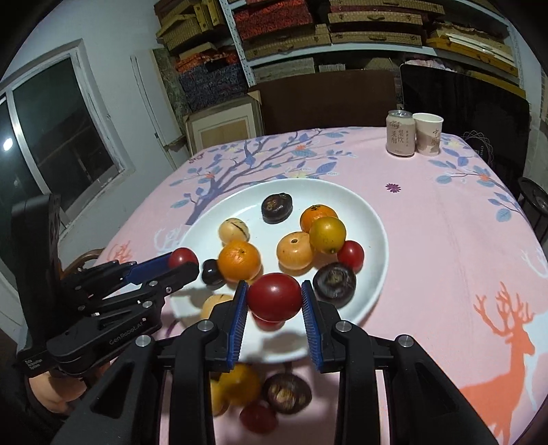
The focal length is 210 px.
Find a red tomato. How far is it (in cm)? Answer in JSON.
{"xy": [273, 297], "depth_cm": 10.8}
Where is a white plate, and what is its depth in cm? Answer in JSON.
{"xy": [284, 345], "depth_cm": 16.9}
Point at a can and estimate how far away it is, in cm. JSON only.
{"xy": [400, 122], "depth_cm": 31.7}
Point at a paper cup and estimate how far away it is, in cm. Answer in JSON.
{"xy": [427, 124], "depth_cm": 29.6}
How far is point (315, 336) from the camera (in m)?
0.074
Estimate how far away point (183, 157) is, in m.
1.516
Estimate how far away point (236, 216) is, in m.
0.320
